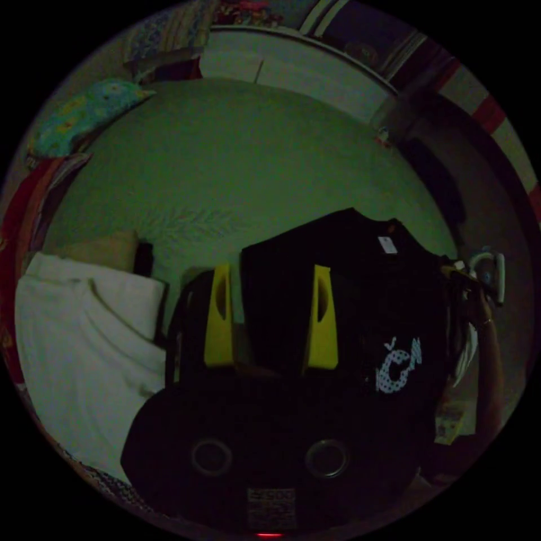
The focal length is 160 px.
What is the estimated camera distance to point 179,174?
18.4cm

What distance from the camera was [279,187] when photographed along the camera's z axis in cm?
22.4

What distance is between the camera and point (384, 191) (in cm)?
34.4

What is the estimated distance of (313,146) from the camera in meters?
0.303

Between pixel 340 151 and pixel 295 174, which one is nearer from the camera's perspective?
pixel 295 174

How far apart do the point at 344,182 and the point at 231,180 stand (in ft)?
0.764

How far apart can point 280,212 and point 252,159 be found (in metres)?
0.122

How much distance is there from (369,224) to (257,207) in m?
0.207

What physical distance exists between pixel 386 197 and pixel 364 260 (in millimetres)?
278

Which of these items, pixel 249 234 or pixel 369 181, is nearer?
pixel 249 234

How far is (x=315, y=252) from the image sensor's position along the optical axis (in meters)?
0.198

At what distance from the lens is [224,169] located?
207 mm

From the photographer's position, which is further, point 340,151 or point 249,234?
point 340,151

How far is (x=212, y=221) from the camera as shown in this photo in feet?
0.588

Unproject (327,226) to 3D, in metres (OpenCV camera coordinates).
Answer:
(0.078, -0.071, 0.221)

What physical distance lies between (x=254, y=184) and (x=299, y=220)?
0.087 metres

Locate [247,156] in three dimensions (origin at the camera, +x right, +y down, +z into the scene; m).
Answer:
(-0.048, -0.206, 0.229)

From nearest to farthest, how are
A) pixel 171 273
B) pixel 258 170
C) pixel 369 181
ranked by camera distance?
1. pixel 171 273
2. pixel 258 170
3. pixel 369 181

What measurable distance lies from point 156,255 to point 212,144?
0.757ft

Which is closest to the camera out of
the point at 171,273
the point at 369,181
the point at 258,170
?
the point at 171,273

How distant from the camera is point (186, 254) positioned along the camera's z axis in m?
0.161

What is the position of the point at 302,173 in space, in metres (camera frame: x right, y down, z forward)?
(0.052, -0.184, 0.251)

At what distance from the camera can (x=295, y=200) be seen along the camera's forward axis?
0.225 metres
